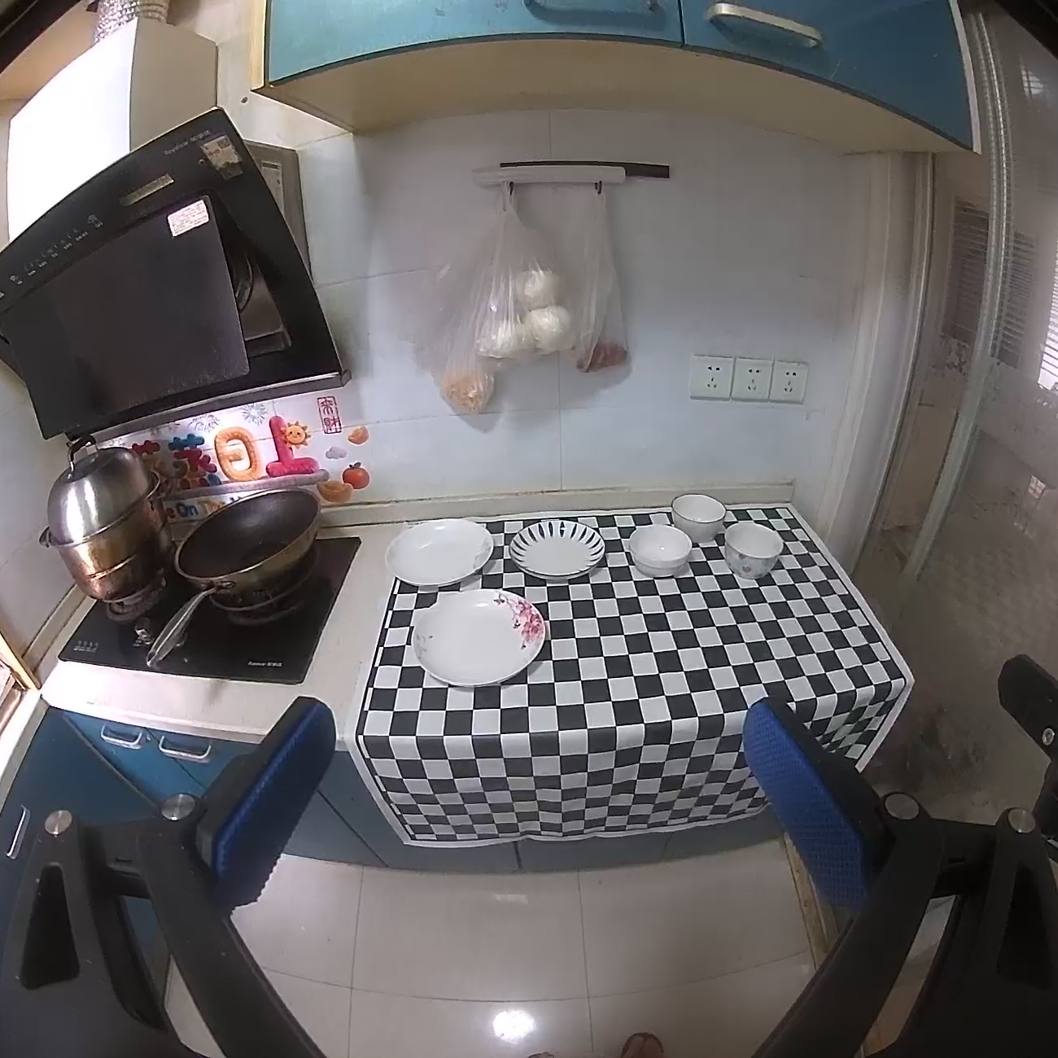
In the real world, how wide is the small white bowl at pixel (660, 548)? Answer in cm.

11.6 cm

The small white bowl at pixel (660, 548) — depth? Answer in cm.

92.7 cm

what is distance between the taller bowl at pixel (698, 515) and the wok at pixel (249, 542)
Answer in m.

0.928 m

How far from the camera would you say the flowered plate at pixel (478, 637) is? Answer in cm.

79.1 cm

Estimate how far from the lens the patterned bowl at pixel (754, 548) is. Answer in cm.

91.0 cm

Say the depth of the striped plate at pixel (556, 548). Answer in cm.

96.8 cm

